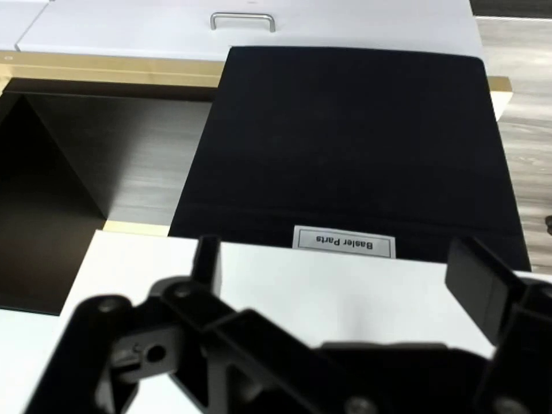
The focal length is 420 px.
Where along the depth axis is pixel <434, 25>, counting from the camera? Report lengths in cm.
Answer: 71.4 centimeters
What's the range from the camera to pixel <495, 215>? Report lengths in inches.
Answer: 15.7 inches
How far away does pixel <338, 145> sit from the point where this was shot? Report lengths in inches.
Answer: 17.7 inches
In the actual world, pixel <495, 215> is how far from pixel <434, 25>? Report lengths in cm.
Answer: 44.7 centimeters
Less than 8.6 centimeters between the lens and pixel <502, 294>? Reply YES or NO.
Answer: NO
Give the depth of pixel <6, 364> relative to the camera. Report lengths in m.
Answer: 0.439 meters
